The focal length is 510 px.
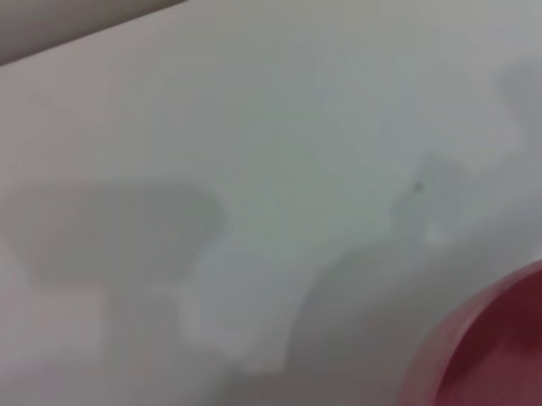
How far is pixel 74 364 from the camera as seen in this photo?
0.821 ft

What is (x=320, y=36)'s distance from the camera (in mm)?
341

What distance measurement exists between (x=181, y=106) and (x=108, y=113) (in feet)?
0.139

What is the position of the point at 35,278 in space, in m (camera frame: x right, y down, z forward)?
(-0.116, 0.037, 0.264)

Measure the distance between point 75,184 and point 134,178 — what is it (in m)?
0.031

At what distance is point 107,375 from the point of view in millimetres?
250

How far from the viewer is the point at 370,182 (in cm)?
30.6

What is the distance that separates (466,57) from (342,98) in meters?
0.095

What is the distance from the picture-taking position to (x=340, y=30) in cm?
34.5

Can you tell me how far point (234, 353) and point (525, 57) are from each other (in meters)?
0.280

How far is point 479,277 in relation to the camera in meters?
0.291

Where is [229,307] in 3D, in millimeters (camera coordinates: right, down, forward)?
(-19, 53, 268)

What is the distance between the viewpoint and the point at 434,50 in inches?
13.70

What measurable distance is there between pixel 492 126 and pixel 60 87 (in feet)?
0.874

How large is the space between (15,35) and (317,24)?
0.188 m

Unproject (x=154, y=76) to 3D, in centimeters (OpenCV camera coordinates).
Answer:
(-6.7, -7.9, 31.6)

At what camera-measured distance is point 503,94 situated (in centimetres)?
34.2

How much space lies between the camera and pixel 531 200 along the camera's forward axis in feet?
1.032
